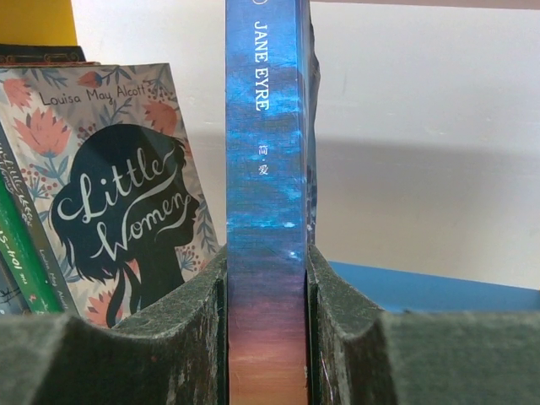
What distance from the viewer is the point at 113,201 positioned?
0.258 m

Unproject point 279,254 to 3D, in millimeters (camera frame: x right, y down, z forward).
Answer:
(3, 15, 107)

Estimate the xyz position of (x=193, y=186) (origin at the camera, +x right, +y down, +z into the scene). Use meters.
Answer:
(-0.064, -0.013, 0.315)

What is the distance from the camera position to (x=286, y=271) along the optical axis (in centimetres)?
10.6

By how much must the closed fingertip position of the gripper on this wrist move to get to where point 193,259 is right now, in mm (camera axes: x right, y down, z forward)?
(-64, 29, 162)

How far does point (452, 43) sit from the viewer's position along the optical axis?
0.379m

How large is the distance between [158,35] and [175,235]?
28.8cm

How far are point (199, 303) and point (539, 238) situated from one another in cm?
48.7

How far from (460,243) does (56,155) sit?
442 millimetres

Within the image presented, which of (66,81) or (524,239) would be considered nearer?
(66,81)

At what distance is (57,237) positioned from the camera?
22.6 centimetres

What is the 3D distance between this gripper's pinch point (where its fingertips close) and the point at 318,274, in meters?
0.046

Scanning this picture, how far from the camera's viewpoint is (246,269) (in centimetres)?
10.8

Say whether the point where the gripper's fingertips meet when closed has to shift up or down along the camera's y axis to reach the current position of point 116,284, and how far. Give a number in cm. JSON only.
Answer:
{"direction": "down", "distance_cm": 3.7}

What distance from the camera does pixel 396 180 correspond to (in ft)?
1.462

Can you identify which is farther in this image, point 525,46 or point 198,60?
point 198,60

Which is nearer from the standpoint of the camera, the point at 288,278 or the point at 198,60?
the point at 288,278

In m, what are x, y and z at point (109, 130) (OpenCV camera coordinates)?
(-0.111, -0.050, 0.259)

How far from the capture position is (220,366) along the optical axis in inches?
3.63

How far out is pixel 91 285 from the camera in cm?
24.1

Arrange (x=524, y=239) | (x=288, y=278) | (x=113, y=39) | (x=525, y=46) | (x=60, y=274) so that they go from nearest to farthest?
1. (x=288, y=278)
2. (x=60, y=274)
3. (x=525, y=46)
4. (x=524, y=239)
5. (x=113, y=39)

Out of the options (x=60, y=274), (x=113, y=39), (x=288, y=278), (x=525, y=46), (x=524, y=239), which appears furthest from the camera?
(x=113, y=39)

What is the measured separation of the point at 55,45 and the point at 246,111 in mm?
291

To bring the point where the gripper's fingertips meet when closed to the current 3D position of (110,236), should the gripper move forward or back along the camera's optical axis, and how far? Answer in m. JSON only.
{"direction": "forward", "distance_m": 0.106}

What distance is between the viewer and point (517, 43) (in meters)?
0.364

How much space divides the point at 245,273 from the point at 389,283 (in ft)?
0.942

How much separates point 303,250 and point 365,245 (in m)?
0.399
